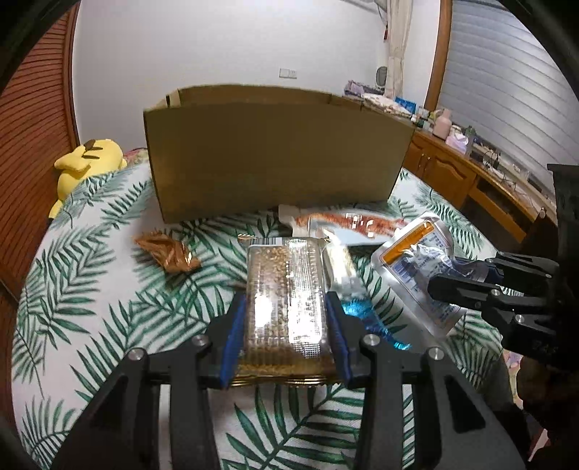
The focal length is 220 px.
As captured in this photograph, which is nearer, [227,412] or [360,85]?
[227,412]

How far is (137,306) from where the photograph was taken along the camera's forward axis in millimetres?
142

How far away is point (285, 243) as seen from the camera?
0.140m

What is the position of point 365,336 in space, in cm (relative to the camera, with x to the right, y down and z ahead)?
(3.1, 3.9, 8.0)

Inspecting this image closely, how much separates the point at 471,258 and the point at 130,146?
2259 mm

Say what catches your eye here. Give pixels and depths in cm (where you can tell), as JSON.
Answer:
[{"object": "yellow plush toy", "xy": [87, 159]}, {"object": "wooden cabinet", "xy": [470, 181], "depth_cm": 95.9}, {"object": "crumpled gold-brown wrapper", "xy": [167, 250], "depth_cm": 17.0}, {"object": "blue wrapper", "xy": [366, 318]}, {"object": "white bar", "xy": [338, 260], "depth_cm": 19.2}, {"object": "open cardboard box", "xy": [275, 159], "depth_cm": 20.9}]

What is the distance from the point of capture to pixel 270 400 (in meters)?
0.112

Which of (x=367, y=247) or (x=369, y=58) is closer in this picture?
(x=367, y=247)

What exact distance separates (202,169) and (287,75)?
2015 millimetres

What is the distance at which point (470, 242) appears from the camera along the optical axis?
0.907ft

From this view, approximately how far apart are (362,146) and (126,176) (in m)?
0.354

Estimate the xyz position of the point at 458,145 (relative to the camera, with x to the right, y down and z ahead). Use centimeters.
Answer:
(115.9, -64.6, 107.7)

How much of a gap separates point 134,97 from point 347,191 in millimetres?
1976

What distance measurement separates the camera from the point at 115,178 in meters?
0.279

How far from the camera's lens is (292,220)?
0.226m

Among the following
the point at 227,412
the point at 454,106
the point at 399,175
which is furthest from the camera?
the point at 454,106

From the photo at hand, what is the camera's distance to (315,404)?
11.2cm

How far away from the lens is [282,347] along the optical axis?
9.9cm
